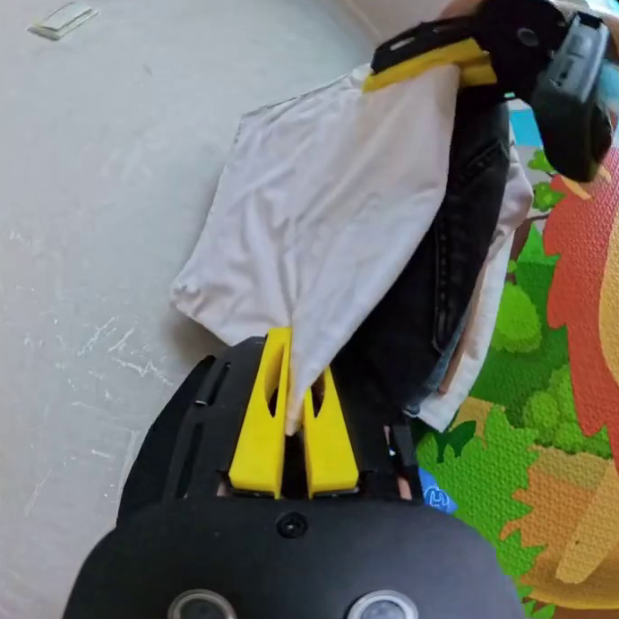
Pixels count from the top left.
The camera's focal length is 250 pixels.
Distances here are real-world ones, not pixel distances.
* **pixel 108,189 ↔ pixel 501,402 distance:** 655 mm
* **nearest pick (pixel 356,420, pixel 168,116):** pixel 356,420
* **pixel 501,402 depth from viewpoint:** 251 mm
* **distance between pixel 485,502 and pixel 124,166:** 718 mm
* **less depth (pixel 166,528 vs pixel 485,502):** pixel 166,528
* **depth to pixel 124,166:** 319 mm
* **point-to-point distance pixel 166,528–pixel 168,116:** 568 mm
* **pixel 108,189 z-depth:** 309 mm
